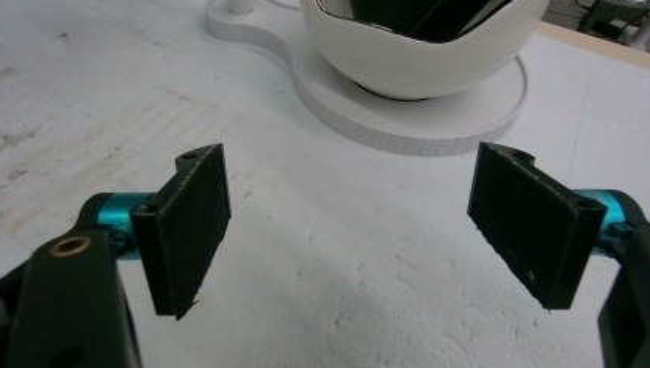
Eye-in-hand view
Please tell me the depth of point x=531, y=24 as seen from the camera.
Along the camera's viewing axis, point x=531, y=24 is 161 mm out.
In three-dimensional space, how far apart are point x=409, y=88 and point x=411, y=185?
As the crow flies, point x=409, y=88 to point x=411, y=185 is 53 mm.
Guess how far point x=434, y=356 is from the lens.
From the look of it, point x=434, y=356 is 140 mm from the camera.
